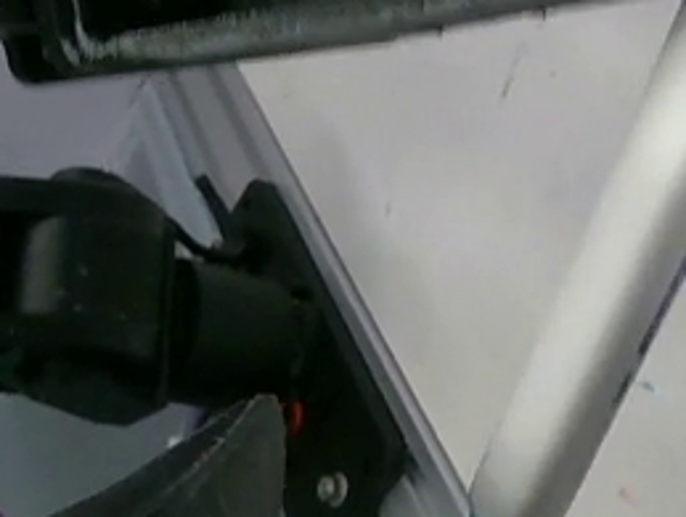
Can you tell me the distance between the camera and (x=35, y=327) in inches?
15.11

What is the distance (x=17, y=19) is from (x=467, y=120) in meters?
0.327

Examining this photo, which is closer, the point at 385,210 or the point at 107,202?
the point at 107,202

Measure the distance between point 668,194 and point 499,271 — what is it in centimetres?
30.9

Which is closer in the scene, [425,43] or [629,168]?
[629,168]

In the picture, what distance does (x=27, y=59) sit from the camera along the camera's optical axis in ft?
0.442

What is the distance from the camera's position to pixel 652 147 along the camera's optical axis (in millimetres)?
95

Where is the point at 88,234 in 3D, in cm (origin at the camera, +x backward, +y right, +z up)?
(-40.2, -9.2, 0.9)

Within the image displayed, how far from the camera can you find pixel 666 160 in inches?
3.69

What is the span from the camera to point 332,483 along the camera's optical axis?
1.407 ft

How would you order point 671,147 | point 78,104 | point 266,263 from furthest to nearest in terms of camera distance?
point 78,104 → point 266,263 → point 671,147

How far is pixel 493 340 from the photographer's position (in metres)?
0.396

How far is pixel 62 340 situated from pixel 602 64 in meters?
0.219

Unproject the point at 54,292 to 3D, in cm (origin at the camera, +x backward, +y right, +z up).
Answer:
(-39.1, -10.1, -1.2)

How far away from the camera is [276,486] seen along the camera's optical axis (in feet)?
0.469

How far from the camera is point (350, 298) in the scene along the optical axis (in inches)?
18.59

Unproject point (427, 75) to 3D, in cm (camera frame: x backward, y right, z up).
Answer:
(-47.1, 3.9, 8.3)

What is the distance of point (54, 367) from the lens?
1.287ft

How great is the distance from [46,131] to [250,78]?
7.48 inches

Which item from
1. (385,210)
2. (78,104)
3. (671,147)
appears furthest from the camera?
(78,104)

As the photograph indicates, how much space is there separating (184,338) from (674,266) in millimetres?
348

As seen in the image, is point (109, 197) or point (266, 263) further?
point (266, 263)

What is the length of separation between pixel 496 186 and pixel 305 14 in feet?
1.021
